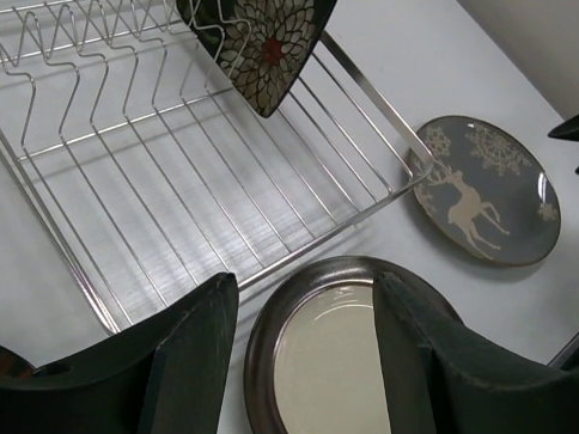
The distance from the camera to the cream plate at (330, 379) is 0.40 meters.
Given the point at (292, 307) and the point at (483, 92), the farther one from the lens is the point at (483, 92).
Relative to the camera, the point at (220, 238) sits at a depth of 0.45 meters.
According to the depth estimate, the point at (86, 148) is 0.45 meters from the camera.
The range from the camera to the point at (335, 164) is 0.53 meters.
